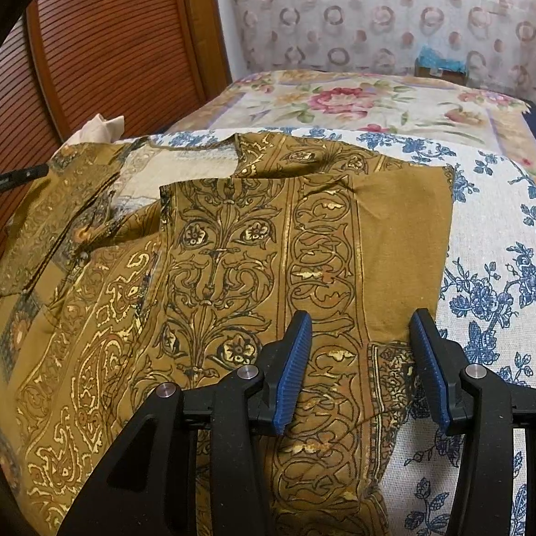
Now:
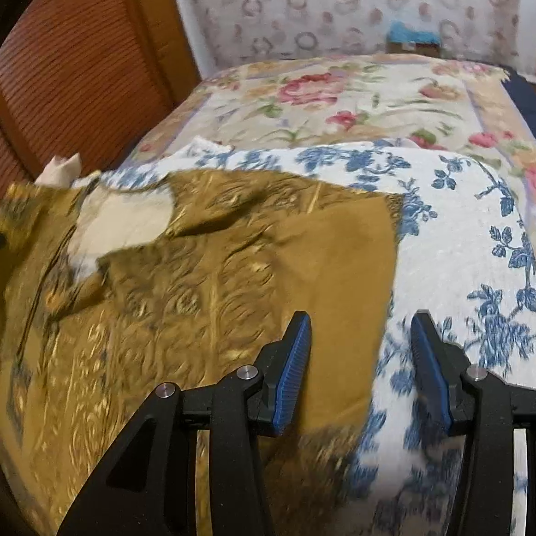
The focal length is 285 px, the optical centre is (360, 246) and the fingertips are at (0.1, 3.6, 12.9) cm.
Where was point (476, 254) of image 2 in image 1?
[511, 222]
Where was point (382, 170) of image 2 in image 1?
[432, 155]
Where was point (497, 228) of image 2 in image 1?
[526, 206]
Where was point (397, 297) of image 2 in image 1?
[452, 243]
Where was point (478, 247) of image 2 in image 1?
[512, 217]
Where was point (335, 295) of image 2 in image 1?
[402, 234]
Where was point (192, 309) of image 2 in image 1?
[261, 237]
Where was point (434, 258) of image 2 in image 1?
[479, 220]
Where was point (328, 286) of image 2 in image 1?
[397, 226]
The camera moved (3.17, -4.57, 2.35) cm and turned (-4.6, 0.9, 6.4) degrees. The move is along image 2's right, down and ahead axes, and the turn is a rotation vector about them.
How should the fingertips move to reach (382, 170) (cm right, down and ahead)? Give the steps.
Same point in image 1: (432, 155)
Lens distortion: too large to triangulate
Depth by eye ≈ 19.0 cm
Right of the camera = (x - centre x) × depth / focal length = (382 - 360) × 19.0 / 285 = 1.5 cm
Down from the camera = (y - centre y) × depth / focal length = (170 - 246) × 19.0 / 285 = -5.1 cm
From the fingertips = (right, down, depth) - fingertips = (1.5, -5.1, 19.0) - (0.1, 3.6, 12.9) = (1.4, -8.7, 6.1) cm
Would the fingertips close on that exact spot? no
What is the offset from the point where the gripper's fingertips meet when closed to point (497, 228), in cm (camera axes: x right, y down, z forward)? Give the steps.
Same point in image 1: (526, 206)
Lens distortion: too large to triangulate
Depth by eye ≈ 15.5 cm
Right of the camera ≈ 8.2 cm
Down from the camera ≈ -1.0 cm
From the fingertips = (right, down, depth) - fingertips = (8.2, -1.0, 15.5) - (0.1, 3.6, 12.9) = (8.1, -4.6, 2.6) cm
Would the fingertips close on that exact spot? no
